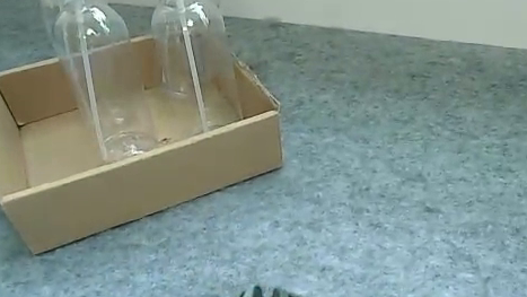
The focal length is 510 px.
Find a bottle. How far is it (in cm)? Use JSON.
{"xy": [91, 42], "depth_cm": 28.3}
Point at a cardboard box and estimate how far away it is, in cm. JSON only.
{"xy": [56, 192], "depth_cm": 25.6}
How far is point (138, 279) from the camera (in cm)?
25.9
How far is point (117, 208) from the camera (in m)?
0.278
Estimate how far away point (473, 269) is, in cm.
24.9
